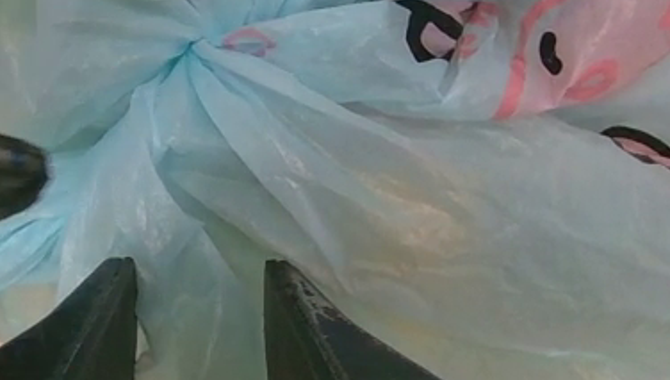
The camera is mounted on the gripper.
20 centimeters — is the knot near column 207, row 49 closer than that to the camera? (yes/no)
yes
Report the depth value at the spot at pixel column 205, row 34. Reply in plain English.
The picture puts the spot at pixel column 205, row 34 at a depth of 14.2 centimeters.
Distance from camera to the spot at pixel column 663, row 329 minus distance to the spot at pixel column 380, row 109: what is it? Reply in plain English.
The depth gap between the spot at pixel column 380, row 109 and the farther spot at pixel column 663, row 329 is 2.2 centimeters.
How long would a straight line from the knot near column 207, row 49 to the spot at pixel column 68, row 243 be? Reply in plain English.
In the real scene, the knot near column 207, row 49 and the spot at pixel column 68, row 243 are separated by 5.1 centimeters, point to point.
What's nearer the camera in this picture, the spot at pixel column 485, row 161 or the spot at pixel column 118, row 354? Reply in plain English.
Of the spot at pixel column 118, row 354 and the spot at pixel column 485, row 161, the one nearer the lens is the spot at pixel column 118, row 354.
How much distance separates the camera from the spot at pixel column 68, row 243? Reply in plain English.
The spot at pixel column 68, row 243 sits 15.5 centimeters from the camera.
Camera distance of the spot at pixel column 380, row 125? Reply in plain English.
The range from the camera to the spot at pixel column 380, row 125 is 13.7 centimeters.
